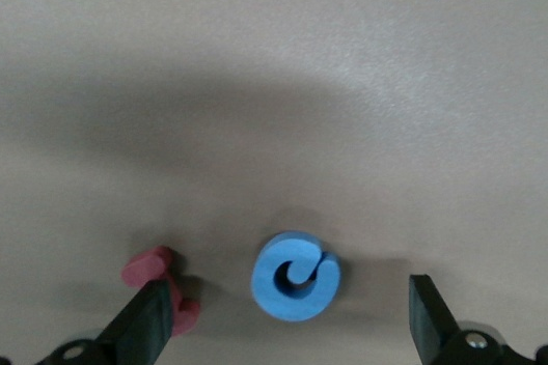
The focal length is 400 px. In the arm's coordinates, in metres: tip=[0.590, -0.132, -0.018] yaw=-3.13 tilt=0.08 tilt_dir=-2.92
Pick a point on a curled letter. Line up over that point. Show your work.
Curled letter: pixel (296, 276)
Going straight down, the gripper lands at: (291, 282)
Offset right in the image: about 0.001 m
Offset up in the image: about 0.012 m
Image right, in the arm's axes = (cos(yaw), sin(yaw)) = (cos(-3.13), sin(-3.13)) = (-1.000, -0.012)
Image up, in the arm's axes = (-sin(yaw), cos(yaw)) = (0.012, -1.000)
Move = offset right * image right + offset up * image up = 0.001 * (-1.000, -0.012) + 0.012 * (0.012, -1.000) = (-0.001, -0.012) m
New position = tip + move = (0.590, -0.132) + (-0.001, -0.012) = (0.589, -0.144) m
Distance to move = sqrt((-0.001)^2 + (-0.012)^2) = 0.012 m
Lined up already (within 0.02 m)? 0.012 < 0.02, so yes
